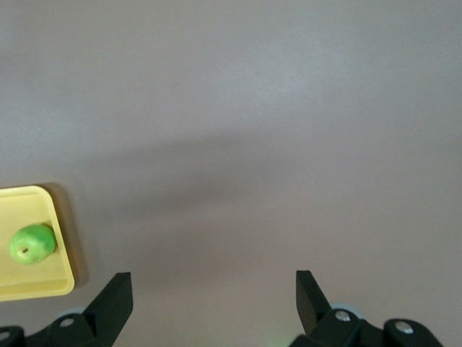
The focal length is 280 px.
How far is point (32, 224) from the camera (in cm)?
60.8
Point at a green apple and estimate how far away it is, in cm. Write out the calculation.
Position in the image: (32, 243)
Edge pixels: (27, 226), (36, 262)
Apparent size = √((36 − 27)² + (262 − 226)²) = 37 px
Physical size ≈ 7.7 cm
Depth = focal length × physical size / apparent size = 280 × 7.7 / 37 = 58.3 cm
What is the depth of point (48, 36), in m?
0.54
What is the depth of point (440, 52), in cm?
53.1
